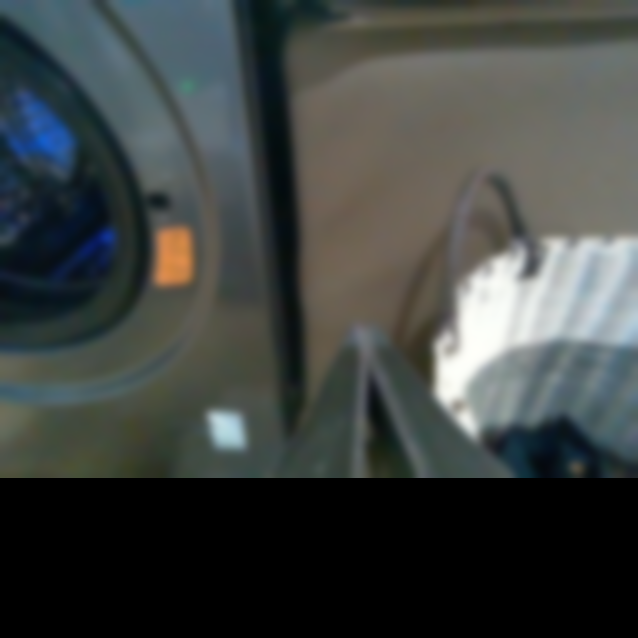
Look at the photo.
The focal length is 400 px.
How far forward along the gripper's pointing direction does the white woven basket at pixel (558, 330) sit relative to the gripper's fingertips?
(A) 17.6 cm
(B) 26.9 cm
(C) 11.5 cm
(A) 17.6 cm

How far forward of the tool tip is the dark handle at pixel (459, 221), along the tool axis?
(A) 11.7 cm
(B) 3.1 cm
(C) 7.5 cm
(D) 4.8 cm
(A) 11.7 cm

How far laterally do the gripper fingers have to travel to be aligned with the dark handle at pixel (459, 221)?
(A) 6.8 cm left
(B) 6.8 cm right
(B) 6.8 cm right

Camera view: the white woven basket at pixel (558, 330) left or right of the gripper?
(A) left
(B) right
(B) right

